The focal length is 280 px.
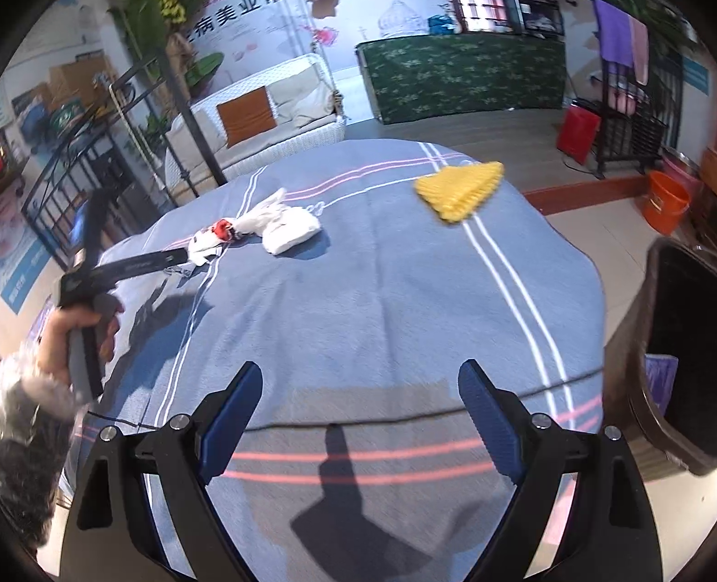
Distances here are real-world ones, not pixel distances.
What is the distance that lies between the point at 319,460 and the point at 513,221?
247 millimetres

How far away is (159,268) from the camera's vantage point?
0.24 meters

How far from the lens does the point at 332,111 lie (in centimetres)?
123.6

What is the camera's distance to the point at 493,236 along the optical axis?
0.721ft

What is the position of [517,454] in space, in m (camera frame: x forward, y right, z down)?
(0.060, 0.044, 0.046)

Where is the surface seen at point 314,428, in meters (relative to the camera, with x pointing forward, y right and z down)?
(0.152, -0.026, 0.082)

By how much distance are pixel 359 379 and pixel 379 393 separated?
0.052ft

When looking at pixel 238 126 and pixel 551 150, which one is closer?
pixel 551 150

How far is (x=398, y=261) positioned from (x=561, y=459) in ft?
0.65

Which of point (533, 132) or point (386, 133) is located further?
point (386, 133)

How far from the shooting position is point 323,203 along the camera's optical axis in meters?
0.34

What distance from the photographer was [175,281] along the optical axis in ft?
1.09

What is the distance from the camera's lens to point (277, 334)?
215 millimetres

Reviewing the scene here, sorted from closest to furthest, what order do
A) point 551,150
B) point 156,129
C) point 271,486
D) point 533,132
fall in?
point 271,486 < point 551,150 < point 533,132 < point 156,129

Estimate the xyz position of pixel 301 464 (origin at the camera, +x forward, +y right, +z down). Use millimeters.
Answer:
(138, -33, 100)

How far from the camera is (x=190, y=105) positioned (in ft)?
5.18

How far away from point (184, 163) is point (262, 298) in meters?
1.81

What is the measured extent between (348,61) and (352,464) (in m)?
2.73

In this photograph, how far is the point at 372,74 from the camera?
1.67 m

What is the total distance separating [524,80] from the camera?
5.205 ft

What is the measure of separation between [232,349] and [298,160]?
1.298 ft

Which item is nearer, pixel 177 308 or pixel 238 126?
pixel 177 308

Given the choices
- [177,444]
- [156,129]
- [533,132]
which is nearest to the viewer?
[177,444]
